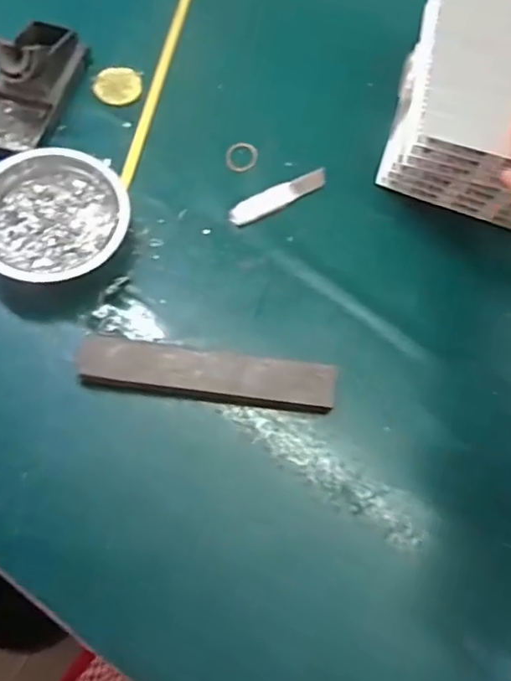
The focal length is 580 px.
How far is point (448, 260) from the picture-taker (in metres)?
0.541

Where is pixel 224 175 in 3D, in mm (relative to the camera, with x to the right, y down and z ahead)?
(-32, -163, 550)

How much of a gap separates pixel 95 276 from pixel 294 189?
204 mm

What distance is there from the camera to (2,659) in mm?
1026

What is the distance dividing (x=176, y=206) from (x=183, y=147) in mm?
69

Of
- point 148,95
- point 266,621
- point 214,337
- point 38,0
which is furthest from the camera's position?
point 38,0

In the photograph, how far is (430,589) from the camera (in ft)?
1.498

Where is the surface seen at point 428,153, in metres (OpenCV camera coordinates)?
(0.141, -0.156, 0.474)

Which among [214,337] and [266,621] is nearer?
[266,621]

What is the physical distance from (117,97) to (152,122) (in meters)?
0.047

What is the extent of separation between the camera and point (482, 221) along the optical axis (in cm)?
56.0

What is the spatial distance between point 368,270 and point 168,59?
308 mm

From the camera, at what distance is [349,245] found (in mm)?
535

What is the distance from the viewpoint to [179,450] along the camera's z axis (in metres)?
0.458

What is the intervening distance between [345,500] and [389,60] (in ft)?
1.492

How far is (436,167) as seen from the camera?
486mm

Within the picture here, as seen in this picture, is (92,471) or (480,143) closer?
(92,471)

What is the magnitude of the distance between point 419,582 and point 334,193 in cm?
33.4

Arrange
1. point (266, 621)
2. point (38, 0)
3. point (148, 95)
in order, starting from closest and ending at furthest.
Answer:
point (266, 621) → point (148, 95) → point (38, 0)

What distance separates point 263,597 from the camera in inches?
17.11

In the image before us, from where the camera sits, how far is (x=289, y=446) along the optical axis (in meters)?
0.466

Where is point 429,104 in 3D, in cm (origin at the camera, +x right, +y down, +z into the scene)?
(15.0, -20.9, 49.9)
